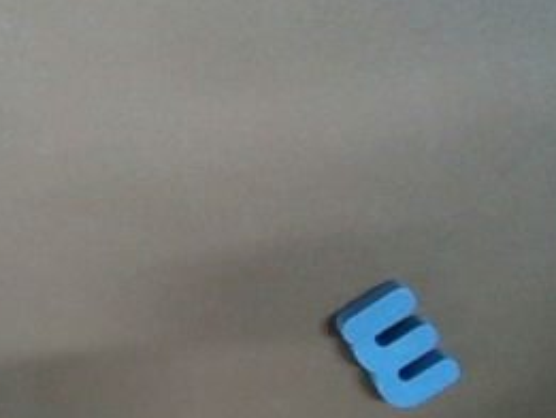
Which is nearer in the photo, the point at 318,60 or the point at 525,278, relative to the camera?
the point at 318,60

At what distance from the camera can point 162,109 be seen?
23.3 centimetres

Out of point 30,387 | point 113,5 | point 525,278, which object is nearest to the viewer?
point 113,5

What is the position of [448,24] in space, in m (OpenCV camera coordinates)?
(0.047, -0.052, 0.243)

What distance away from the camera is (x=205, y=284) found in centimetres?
24.8

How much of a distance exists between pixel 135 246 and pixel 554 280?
0.13 meters

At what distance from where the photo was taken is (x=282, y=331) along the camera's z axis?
256mm

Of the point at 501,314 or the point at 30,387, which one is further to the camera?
the point at 501,314

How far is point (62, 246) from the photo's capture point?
0.775 ft

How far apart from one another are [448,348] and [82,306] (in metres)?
0.11

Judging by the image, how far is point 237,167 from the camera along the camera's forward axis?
0.24 metres

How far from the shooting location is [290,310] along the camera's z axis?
0.26 m

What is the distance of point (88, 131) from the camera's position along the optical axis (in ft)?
0.75

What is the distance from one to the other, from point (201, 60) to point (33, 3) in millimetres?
49

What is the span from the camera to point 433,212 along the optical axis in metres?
0.26

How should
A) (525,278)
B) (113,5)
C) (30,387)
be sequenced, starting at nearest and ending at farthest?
(113,5)
(30,387)
(525,278)

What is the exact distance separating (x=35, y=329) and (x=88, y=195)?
4.5 cm

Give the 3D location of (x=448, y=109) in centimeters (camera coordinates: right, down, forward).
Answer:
(4.8, -2.9, 24.9)

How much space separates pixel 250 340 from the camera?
25.4 centimetres

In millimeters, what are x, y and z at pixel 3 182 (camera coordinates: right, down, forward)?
(-79, -8, 228)

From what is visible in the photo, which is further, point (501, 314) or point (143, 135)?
point (501, 314)

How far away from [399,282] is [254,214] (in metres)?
0.05

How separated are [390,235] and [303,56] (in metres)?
0.06
